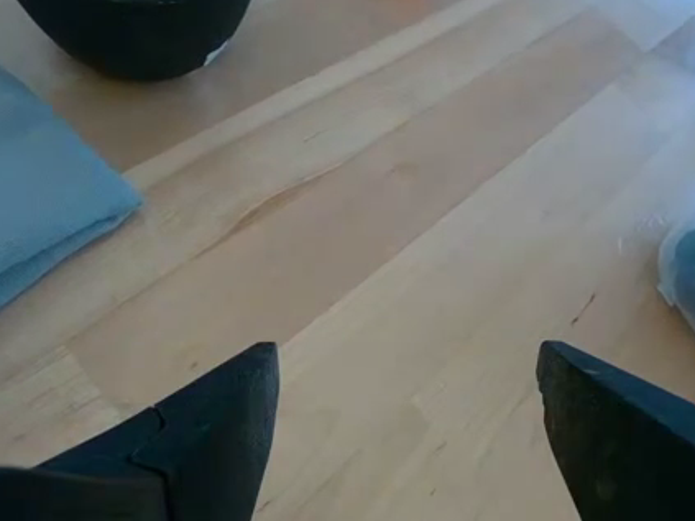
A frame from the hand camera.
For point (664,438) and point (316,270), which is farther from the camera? Point (316,270).
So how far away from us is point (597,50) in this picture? Approximately 35.2 cm.
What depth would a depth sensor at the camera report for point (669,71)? Approximately 36.5 cm.
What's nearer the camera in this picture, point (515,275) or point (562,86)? Point (515,275).
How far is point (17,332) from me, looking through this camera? Approximately 18.3 cm.
